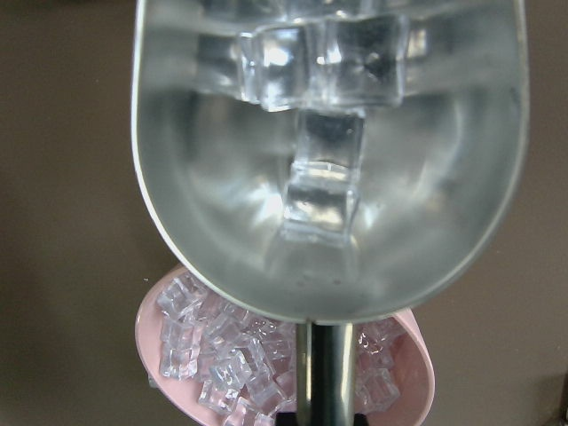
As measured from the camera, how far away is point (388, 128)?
5.83 inches

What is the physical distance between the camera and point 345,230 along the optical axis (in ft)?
0.442

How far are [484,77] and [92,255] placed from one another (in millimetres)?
352

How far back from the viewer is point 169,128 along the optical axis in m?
0.137

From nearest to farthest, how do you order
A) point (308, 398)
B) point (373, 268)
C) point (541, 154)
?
point (308, 398), point (373, 268), point (541, 154)

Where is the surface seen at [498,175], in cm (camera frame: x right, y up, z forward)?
(9.0, 1.5, 17.3)

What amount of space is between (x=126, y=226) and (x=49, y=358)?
0.797ft

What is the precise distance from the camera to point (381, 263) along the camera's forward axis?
12.9 cm

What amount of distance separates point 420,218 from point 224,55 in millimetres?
89

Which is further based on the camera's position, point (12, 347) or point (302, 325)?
point (12, 347)

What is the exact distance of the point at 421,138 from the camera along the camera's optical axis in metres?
0.147

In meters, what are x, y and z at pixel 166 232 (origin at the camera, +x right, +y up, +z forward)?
(-0.038, -0.007, 0.130)

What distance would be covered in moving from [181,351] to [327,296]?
22.0 cm

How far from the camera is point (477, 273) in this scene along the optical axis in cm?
30.9

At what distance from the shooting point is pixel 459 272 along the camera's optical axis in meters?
0.140

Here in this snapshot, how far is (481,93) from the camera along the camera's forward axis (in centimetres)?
15.0

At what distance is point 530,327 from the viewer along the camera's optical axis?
1.072 feet

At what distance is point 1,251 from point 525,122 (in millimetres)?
452

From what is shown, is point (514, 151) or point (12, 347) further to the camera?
point (12, 347)

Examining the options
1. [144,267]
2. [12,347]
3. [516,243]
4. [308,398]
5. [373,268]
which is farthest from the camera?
[12,347]

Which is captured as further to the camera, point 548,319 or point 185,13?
point 548,319

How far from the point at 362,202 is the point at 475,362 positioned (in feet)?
0.965

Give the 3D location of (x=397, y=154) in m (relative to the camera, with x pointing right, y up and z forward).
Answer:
(0.039, 0.020, 0.145)
